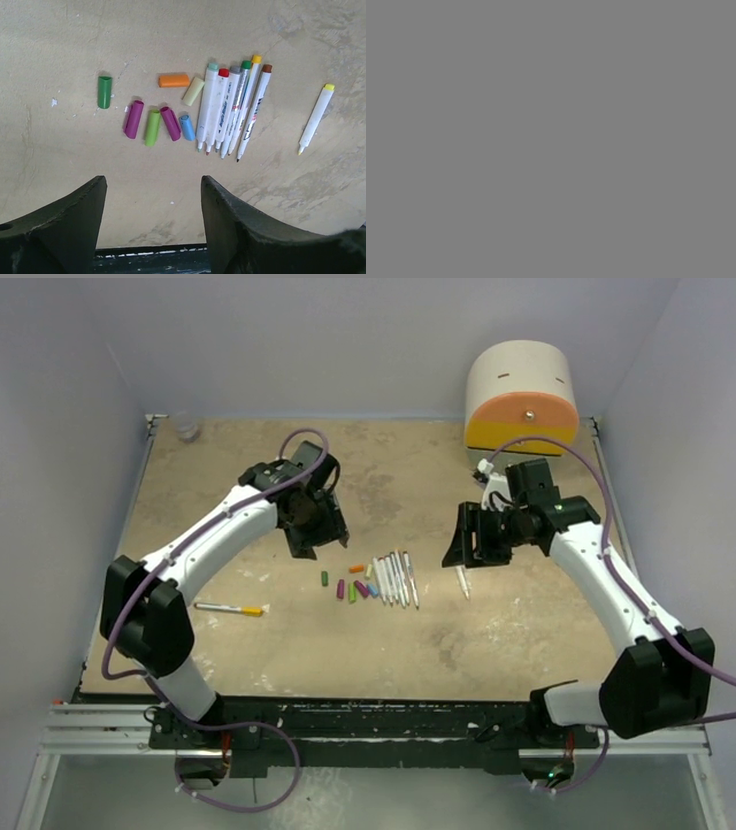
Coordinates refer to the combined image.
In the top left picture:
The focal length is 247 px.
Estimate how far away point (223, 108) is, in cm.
28.6
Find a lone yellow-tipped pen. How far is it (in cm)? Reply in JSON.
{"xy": [315, 119], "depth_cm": 33.9}
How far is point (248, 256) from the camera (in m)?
0.066
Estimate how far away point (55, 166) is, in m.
0.274
